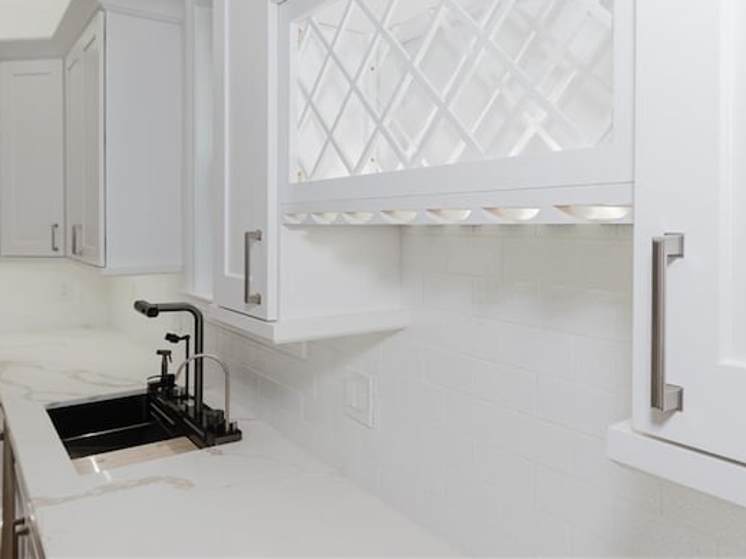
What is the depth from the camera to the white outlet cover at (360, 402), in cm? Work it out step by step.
Opposite edges: (360, 372), (360, 424)
Real size parallel to the image plane ~ 12.6 cm
Apparent size = 424 - 372 = 52 px
Focal length ~ 640 px
Depth = focal length * real size / apparent size = 640 * 12.6 / 52 = 155.1 cm
